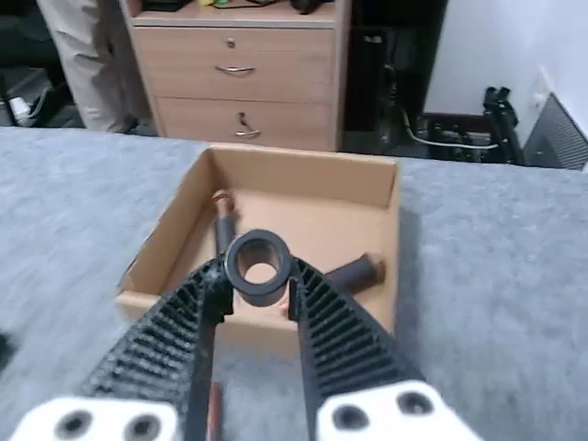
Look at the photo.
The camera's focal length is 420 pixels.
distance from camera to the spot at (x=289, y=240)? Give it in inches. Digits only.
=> 12.0
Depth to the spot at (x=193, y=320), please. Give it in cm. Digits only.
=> 10.4
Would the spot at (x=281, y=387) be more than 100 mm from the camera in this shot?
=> Yes.
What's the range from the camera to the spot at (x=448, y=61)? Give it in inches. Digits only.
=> 49.2
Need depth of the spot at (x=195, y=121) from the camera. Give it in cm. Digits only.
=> 114.5
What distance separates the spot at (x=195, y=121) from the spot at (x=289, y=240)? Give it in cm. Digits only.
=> 92.2
